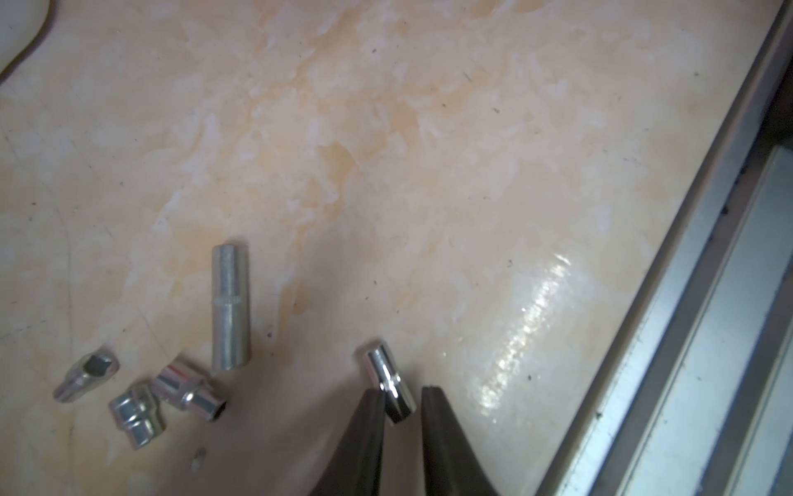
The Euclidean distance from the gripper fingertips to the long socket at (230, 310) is 7 cm.
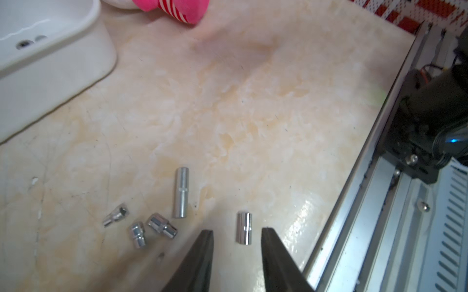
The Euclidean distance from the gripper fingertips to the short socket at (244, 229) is 7 cm.
